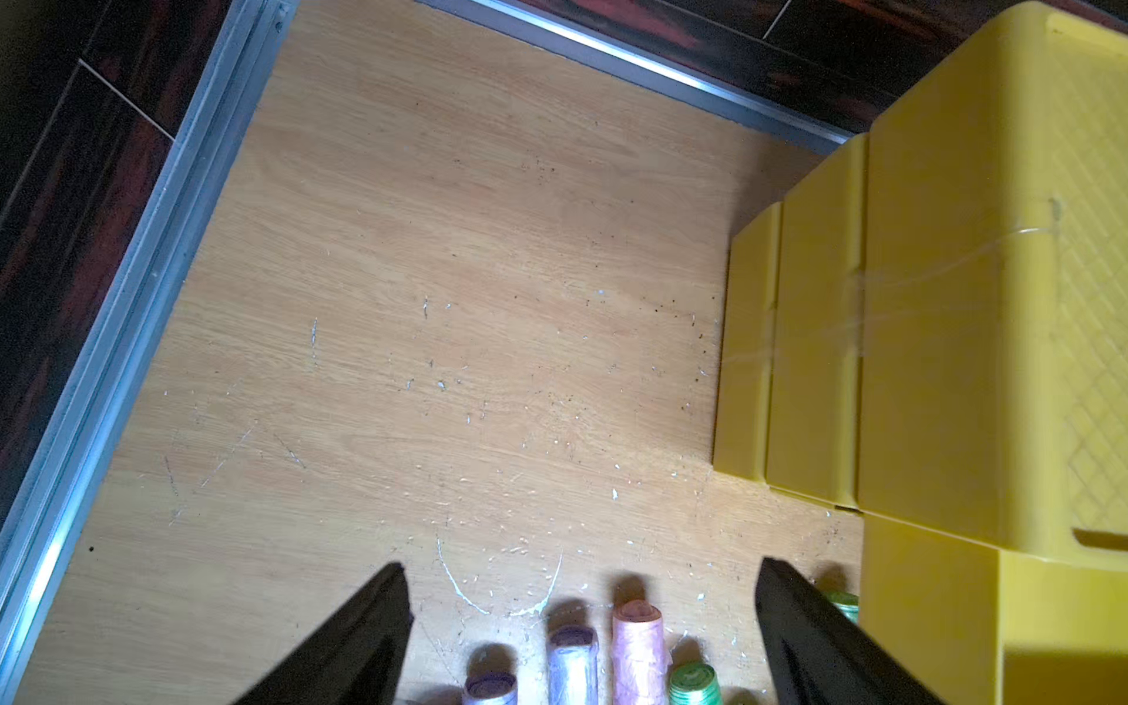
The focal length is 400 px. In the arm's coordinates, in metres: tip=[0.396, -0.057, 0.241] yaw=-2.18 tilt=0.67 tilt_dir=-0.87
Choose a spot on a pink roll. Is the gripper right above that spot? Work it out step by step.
Pink roll: pixel (640, 657)
Spot straight below the gripper: (521, 475)
Offset right in the picture ≈ 0.086 m
Offset up in the picture ≈ -0.117 m
Picture right, in the arm's axes = (cos(yaw), sin(yaw)) = (cos(-2.18), sin(-2.18)) = (-0.572, -0.820)
Picture up, in the arm's axes = (-sin(yaw), cos(yaw)) = (0.820, -0.572)
Move = offset right × picture right + offset up × picture up = 0.086 × (-0.572, -0.820) + (-0.117) × (0.820, -0.572) = (-0.145, -0.004) m
Target = tip + move = (0.396, -0.057) + (-0.145, -0.004) = (0.251, -0.061) m
Length of the move = √((-0.145)² + (-0.004)²) = 0.145 m
Lined up (within 0.02 m)? 0.145 ≥ 0.02, so no
